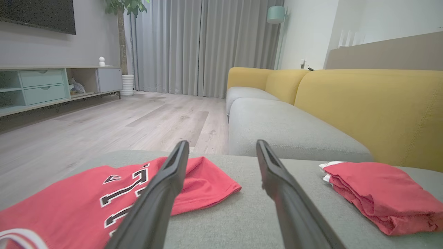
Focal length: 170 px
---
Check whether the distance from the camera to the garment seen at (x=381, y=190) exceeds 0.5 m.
No.
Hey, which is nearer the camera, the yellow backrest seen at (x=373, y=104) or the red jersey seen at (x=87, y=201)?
Should be the red jersey.
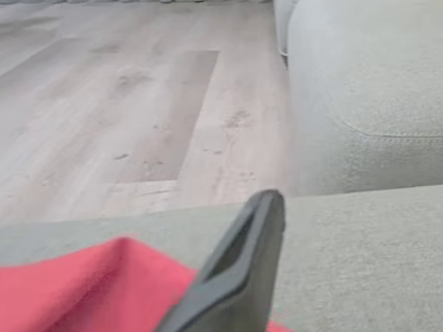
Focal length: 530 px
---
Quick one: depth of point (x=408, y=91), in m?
0.59 m from the camera.
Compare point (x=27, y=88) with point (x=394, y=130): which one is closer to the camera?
Point (x=394, y=130) is nearer.
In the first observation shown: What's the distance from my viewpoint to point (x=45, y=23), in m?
Roughly 1.62 m.
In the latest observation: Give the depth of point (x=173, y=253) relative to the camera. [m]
0.30 m from the camera.
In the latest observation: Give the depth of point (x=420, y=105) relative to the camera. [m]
Point (x=420, y=105) sits about 0.56 m away.
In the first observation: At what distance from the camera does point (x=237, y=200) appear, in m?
Close to 0.28 m.
